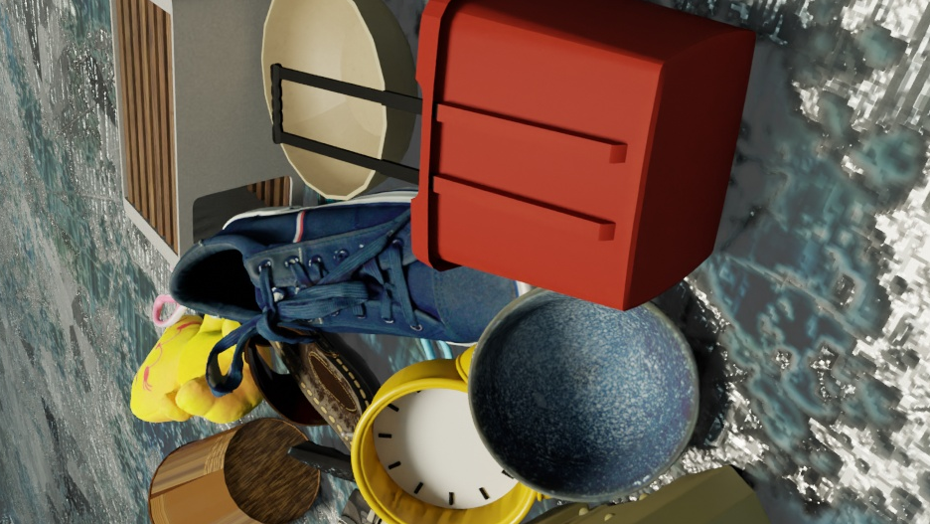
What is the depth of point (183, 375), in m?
0.91
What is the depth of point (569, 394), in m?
0.46
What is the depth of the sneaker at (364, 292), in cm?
61.4
